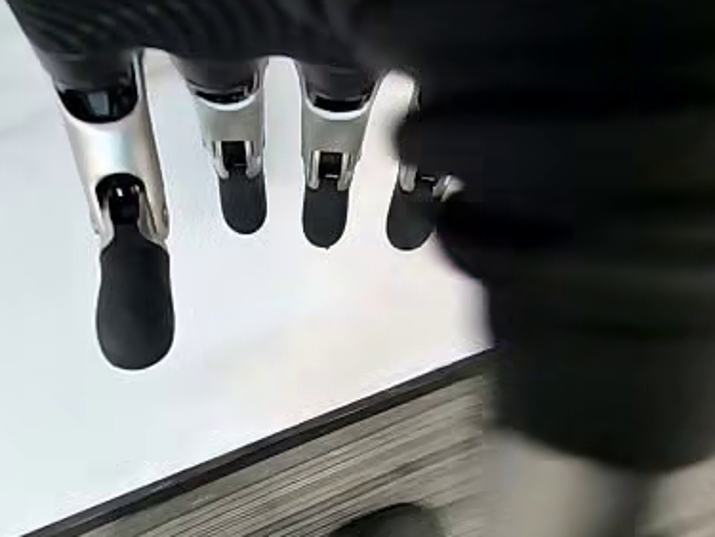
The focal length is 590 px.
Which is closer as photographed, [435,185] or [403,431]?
[435,185]

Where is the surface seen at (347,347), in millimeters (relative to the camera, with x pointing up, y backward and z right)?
(-68, -510, -8)

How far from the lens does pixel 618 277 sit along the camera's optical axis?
61 millimetres

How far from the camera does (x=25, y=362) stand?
41.1 centimetres

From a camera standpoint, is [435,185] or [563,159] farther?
[435,185]

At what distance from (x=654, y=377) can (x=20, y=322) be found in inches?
16.50

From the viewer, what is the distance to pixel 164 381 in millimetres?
464

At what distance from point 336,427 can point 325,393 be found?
58 mm

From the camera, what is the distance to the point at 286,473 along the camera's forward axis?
1.879 feet

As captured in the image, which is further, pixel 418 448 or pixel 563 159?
pixel 418 448

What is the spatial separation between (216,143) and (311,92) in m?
0.034

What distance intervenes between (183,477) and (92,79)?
0.488 meters

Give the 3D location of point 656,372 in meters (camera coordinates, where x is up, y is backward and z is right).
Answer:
(-0.011, -0.063, 0.030)

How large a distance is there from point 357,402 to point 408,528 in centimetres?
13.3

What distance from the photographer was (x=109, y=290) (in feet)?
0.395

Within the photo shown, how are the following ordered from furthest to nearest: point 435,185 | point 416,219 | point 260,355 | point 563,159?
point 260,355 > point 416,219 > point 435,185 > point 563,159

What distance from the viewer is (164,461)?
0.500 metres

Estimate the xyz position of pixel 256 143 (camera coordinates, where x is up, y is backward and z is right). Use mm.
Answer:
(37, -185, -31)

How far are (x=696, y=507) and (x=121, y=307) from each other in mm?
660

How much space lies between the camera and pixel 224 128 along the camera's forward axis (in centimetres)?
17.1

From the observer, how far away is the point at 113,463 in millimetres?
481

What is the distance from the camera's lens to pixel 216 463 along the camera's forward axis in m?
0.526

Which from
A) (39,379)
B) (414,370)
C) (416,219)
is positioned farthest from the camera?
(414,370)
